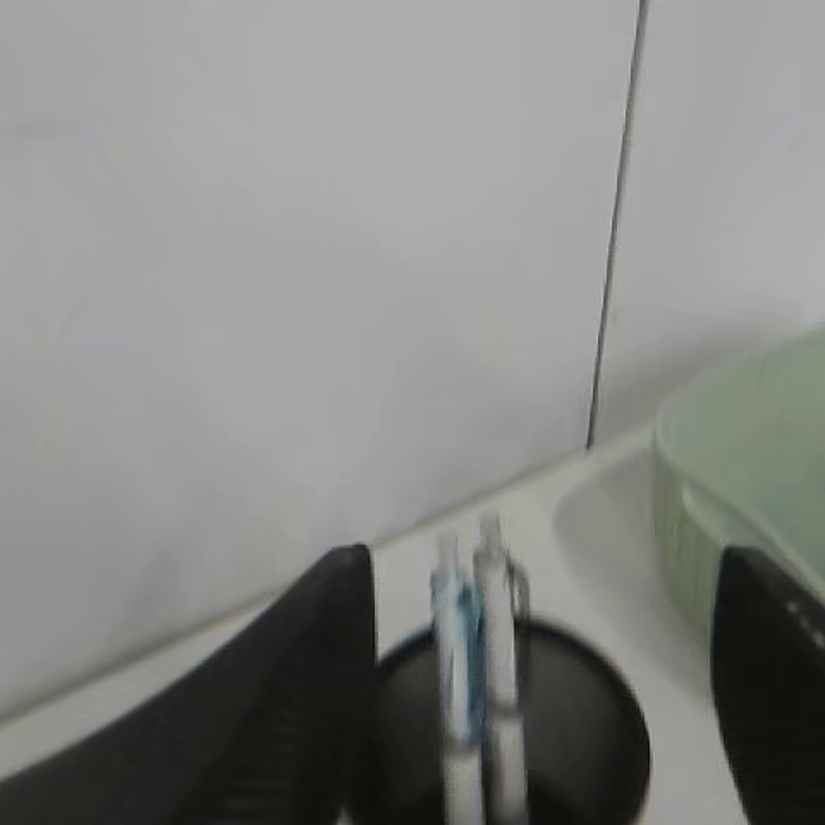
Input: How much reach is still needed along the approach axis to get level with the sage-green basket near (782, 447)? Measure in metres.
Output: 0.291 m.
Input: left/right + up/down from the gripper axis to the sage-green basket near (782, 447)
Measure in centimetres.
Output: 12.8 cm to the right, 11.4 cm down.
